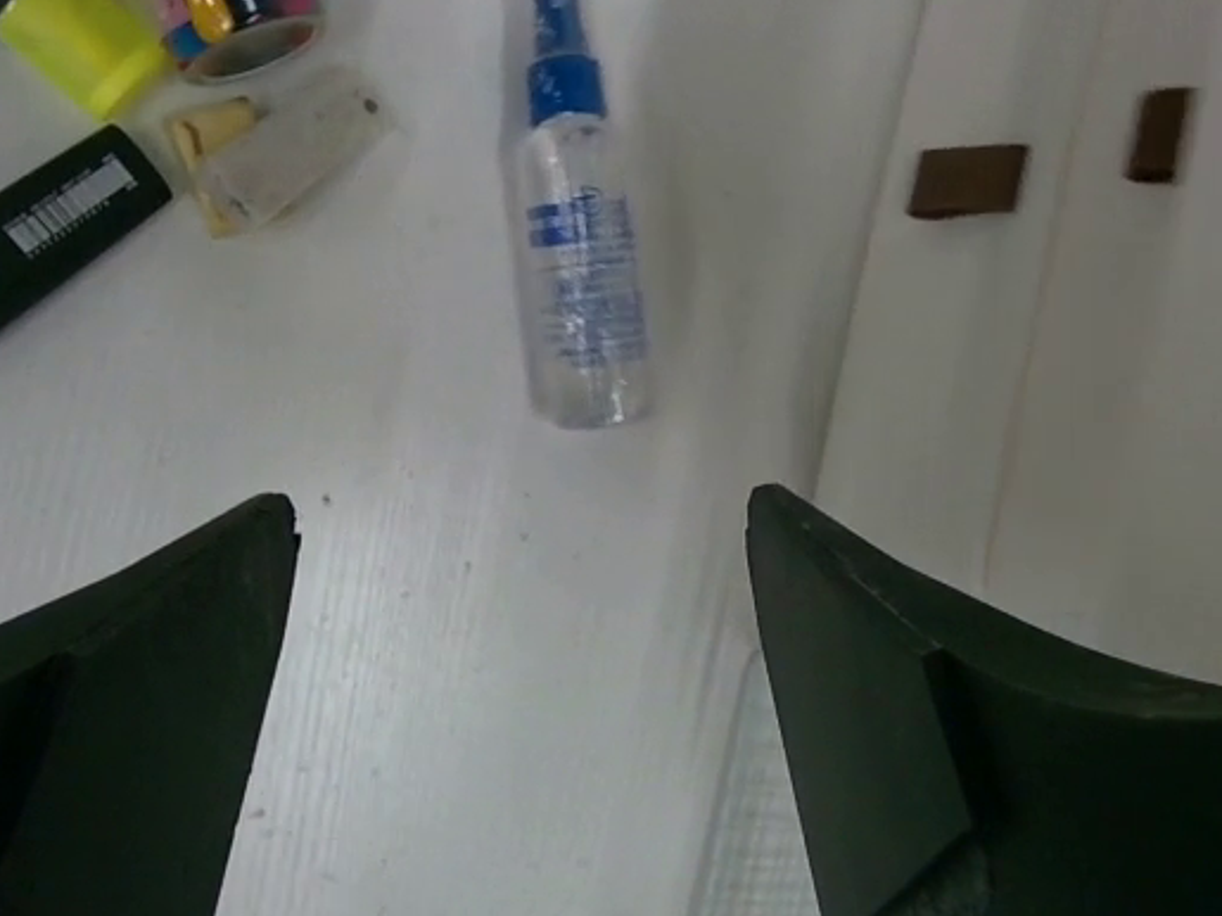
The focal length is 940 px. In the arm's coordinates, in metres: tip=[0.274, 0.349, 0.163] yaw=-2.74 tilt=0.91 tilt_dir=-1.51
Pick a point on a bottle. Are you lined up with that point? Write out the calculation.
Bottle: at (573, 217)
Where the gripper would land if lowered straight down: (356, 445)
Error right in the image ≈ 0.062 m
Error up in the image ≈ 0.066 m
Image right, in the arm's axes = (cos(yaw), sin(yaw)) = (cos(-2.74), sin(-2.74)) = (-0.920, -0.391)
Image up, in the arm's axes = (-sin(yaw), cos(yaw)) = (0.391, -0.920)
Move = error right * image right + error up * image up = 0.062 * (-0.920, -0.391) + 0.066 * (0.391, -0.920) = (-0.031, -0.085) m
Target = tip + move = (0.274, 0.349) + (-0.031, -0.085) = (0.243, 0.264) m
Distance to move = sqrt((-0.031)^2 + (-0.085)^2) = 0.090 m
Lined up (within 0.02 m)? 0.090 >= 0.02, so no
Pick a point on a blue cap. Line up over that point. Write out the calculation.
Blue cap: at (565, 86)
Where the gripper would land if lowered straight down: (356, 445)
Error right in the image ≈ 0.056 m
Error up in the image ≈ 0.101 m
Image right, in the arm's axes = (cos(yaw), sin(yaw)) = (cos(-2.74), sin(-2.74)) = (-0.920, -0.391)
Image up, in the arm's axes = (-sin(yaw), cos(yaw)) = (0.391, -0.920)
Move = error right * image right + error up * image up = 0.056 * (-0.920, -0.391) + 0.101 * (0.391, -0.920) = (-0.012, -0.115) m
Target = tip + move = (0.274, 0.349) + (-0.012, -0.115) = (0.262, 0.234) m
Distance to move = sqrt((-0.012)^2 + (-0.115)^2) = 0.116 m
Already lined up (within 0.02 m)? 0.116 >= 0.02, so no
